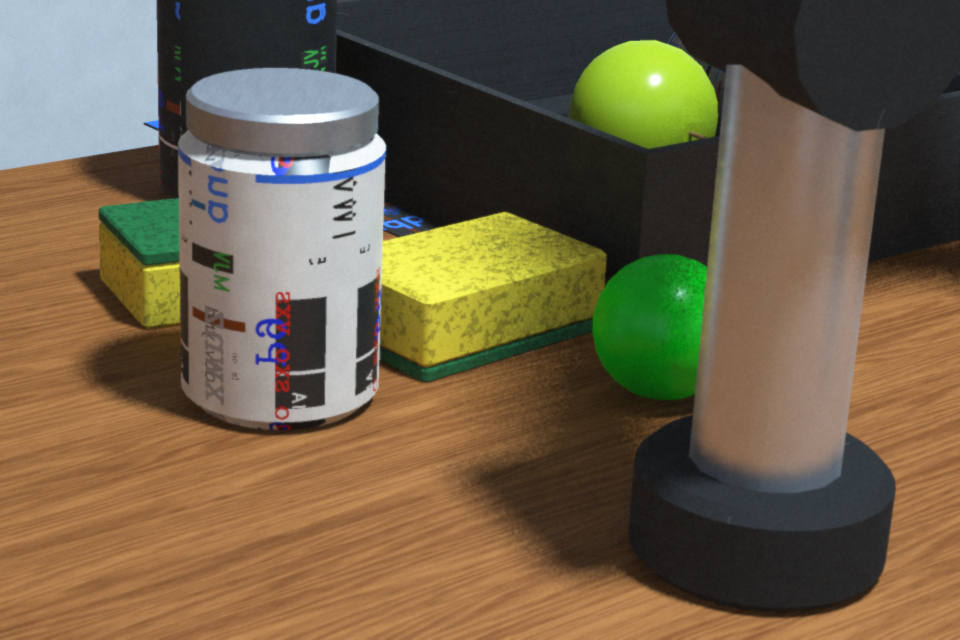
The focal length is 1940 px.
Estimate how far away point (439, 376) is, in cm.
76.6
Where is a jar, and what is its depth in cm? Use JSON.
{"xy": [280, 246], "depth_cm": 68.4}
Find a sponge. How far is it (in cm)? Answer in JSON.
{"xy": [483, 294], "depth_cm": 76.9}
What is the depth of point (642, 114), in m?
0.95
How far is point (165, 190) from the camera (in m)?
0.95
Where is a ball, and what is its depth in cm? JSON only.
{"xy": [652, 326], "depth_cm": 72.6}
